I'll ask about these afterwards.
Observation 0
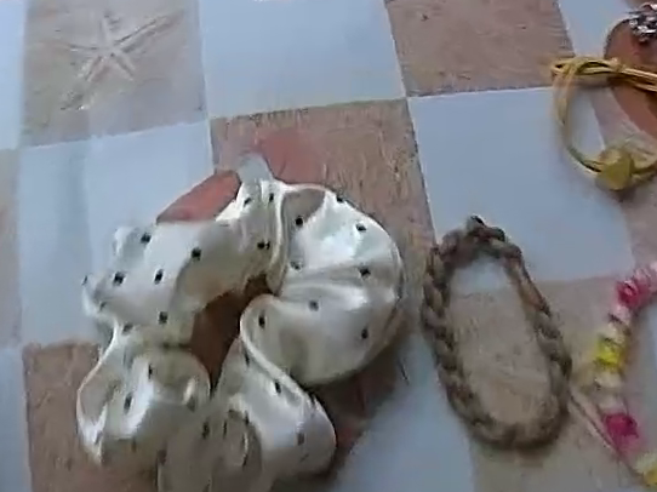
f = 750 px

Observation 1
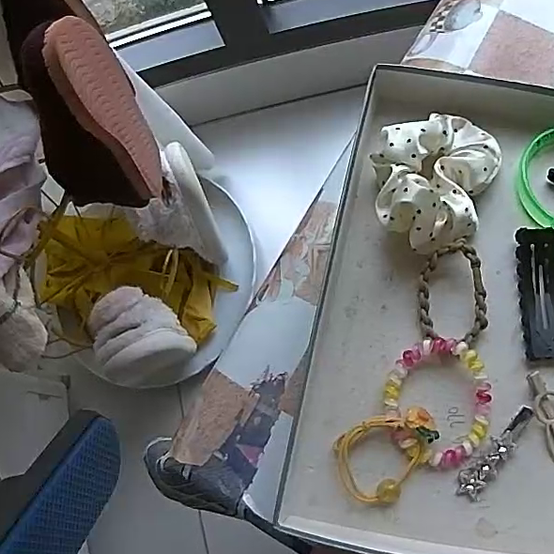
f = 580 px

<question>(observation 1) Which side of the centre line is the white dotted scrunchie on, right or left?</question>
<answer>Right</answer>
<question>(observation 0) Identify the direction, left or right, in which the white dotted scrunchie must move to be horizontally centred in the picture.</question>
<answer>Right</answer>
